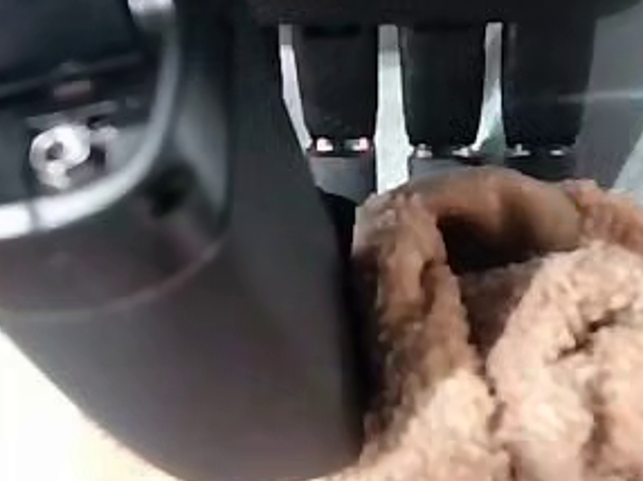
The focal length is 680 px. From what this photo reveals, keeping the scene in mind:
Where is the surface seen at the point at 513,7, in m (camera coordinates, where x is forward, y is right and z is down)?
(0.083, 0.024, -0.030)

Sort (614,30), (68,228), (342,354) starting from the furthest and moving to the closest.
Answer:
(614,30) > (342,354) > (68,228)

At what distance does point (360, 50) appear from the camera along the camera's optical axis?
0.121 meters

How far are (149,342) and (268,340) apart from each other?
12 mm

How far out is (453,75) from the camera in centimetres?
12.4

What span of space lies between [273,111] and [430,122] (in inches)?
2.70

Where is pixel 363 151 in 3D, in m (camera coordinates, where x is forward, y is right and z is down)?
(0.141, 0.008, -0.019)

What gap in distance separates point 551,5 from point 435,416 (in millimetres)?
54

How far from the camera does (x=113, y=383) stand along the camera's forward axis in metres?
0.071

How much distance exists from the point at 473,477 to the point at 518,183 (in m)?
0.041

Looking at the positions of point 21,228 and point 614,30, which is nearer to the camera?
point 21,228

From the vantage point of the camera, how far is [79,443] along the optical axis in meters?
0.117

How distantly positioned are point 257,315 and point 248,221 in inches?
0.43

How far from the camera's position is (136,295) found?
62mm

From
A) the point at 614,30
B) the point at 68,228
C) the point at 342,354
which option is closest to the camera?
the point at 68,228

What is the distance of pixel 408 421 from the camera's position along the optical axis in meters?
0.088

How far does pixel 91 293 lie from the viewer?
0.061 m

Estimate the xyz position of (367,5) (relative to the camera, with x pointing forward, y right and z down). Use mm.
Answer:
(83, 6, -29)

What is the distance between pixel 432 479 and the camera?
0.086 meters

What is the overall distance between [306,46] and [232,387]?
0.217 feet

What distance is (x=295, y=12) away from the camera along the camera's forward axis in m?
0.086

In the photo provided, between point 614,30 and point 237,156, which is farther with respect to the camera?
point 614,30

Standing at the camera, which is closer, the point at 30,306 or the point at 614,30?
the point at 30,306
